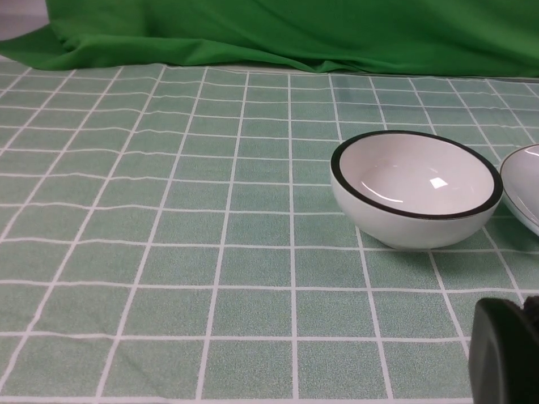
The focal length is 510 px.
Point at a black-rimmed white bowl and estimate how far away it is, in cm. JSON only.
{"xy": [415, 185], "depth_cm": 37.4}
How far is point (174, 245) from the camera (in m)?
0.338
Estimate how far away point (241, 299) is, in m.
0.303
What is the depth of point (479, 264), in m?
0.345
